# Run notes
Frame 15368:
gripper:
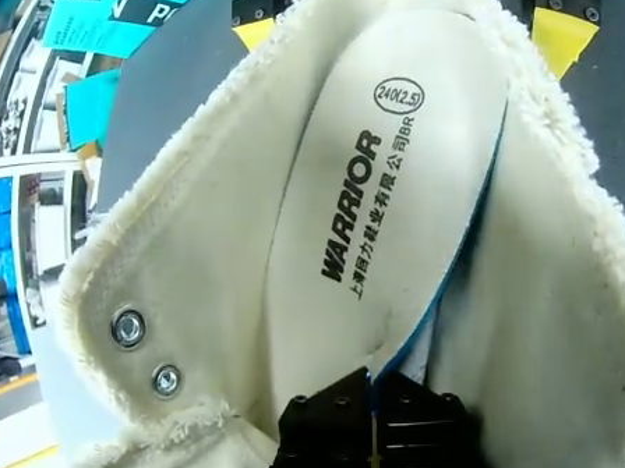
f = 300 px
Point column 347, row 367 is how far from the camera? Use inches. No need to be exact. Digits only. 4
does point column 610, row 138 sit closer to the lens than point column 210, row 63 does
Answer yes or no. Yes
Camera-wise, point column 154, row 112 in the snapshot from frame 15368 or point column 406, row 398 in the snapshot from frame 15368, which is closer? point column 406, row 398 in the snapshot from frame 15368
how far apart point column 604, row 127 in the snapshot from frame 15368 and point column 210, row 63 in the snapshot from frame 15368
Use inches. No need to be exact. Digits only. 9
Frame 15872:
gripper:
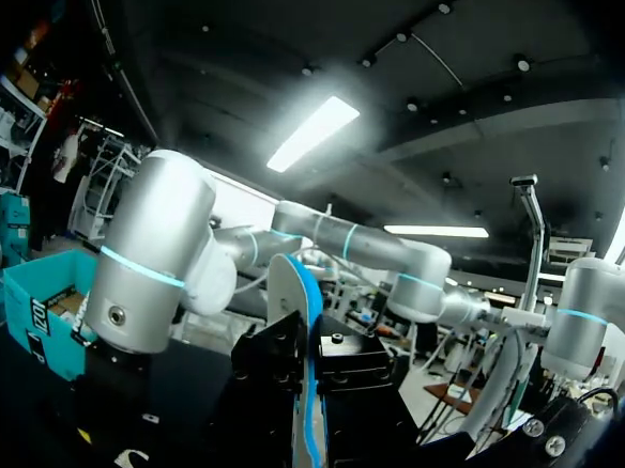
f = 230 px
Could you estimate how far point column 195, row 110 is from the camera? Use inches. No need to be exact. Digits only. 115
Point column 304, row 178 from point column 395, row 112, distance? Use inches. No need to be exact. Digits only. 95
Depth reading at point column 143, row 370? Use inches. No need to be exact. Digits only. 5
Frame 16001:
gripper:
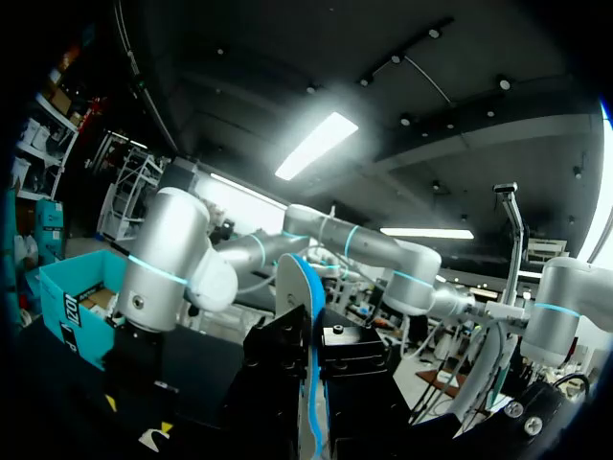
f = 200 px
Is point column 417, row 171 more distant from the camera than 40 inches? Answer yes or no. Yes
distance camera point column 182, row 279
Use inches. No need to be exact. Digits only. 8
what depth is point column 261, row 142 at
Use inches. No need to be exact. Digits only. 126
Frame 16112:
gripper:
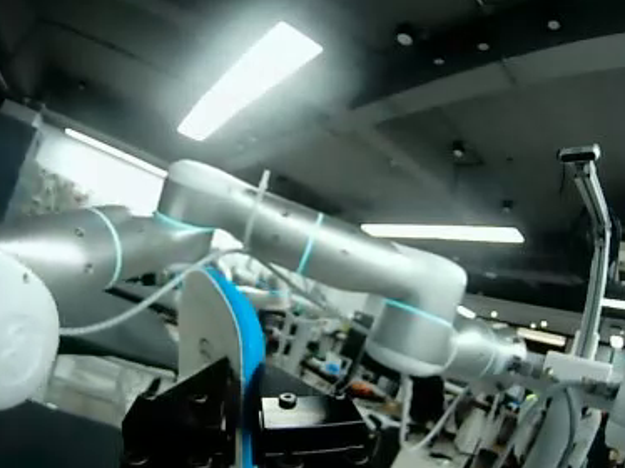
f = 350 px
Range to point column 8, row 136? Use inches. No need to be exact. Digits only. 48
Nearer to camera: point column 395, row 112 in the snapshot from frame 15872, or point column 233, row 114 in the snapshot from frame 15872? point column 395, row 112 in the snapshot from frame 15872
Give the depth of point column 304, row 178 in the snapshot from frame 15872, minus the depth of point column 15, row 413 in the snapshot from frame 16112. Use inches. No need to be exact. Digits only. 148
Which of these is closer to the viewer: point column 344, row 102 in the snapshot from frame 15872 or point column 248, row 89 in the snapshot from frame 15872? point column 344, row 102 in the snapshot from frame 15872
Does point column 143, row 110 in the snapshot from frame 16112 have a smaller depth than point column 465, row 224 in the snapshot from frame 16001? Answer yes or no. No
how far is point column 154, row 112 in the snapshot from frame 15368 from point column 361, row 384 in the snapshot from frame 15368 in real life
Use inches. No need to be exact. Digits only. 11
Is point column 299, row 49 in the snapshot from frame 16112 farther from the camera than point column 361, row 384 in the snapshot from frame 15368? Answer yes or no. Yes
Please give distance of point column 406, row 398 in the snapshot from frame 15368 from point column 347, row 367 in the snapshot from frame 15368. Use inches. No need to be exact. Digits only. 1
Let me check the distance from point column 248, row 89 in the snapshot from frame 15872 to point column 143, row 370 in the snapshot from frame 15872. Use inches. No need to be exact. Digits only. 117
